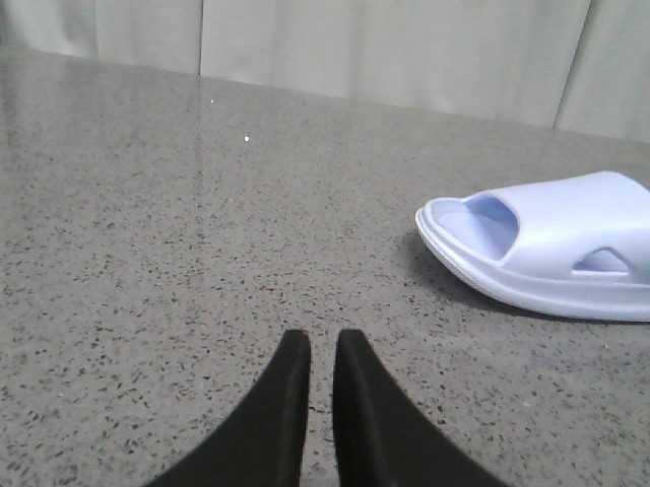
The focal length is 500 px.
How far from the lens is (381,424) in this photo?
0.076m

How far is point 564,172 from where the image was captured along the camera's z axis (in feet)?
1.591

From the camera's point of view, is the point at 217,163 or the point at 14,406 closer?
the point at 14,406

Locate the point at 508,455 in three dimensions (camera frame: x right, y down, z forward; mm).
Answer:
(68, 86, 187)

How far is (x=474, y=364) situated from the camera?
22.7 centimetres

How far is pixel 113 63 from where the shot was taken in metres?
0.573

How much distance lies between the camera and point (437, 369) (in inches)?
8.71

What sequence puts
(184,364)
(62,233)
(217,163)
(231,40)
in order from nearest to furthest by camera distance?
(184,364), (62,233), (217,163), (231,40)

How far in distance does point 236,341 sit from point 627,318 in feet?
0.676

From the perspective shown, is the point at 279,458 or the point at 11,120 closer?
the point at 279,458

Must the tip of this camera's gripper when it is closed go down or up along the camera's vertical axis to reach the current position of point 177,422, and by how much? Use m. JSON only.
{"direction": "down", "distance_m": 0.038}

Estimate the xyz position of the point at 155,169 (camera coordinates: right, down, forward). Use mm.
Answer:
(-121, -38, 359)

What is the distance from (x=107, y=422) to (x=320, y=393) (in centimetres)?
7.8

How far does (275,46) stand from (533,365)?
0.466 m

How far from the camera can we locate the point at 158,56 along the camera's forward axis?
22.44 inches

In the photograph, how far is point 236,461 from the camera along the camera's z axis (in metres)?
0.065

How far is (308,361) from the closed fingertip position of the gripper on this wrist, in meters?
0.021

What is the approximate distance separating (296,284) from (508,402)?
0.113 metres

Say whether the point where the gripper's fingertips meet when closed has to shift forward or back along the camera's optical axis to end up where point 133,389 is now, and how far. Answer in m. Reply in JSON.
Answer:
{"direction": "forward", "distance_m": 0.072}

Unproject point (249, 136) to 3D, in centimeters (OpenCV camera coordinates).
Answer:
(-6.8, -7.8, 44.7)

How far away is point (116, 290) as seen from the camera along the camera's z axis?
236mm

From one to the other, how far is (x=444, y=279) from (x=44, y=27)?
516mm

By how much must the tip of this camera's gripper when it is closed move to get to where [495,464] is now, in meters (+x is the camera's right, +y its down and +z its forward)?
(0.062, 0.054, 0.067)

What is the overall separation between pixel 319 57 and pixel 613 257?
0.421 metres

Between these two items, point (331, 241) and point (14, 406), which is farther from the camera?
point (331, 241)

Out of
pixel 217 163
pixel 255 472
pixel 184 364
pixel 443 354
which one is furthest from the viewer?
pixel 217 163

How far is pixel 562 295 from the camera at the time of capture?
0.851 ft
